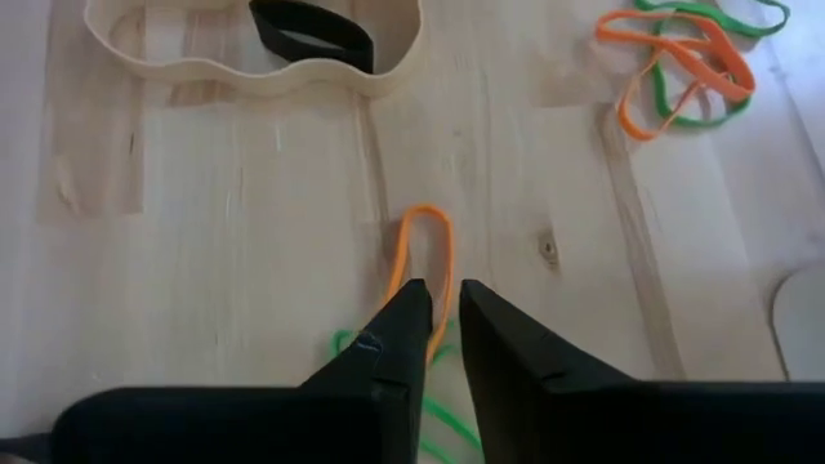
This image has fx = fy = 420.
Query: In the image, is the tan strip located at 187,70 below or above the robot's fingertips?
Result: above
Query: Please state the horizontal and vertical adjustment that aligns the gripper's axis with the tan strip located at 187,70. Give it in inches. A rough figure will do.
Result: 4 inches to the left; 2 inches up
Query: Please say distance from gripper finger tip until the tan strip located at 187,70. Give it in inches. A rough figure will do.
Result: 7 inches
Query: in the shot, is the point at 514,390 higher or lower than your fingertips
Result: lower
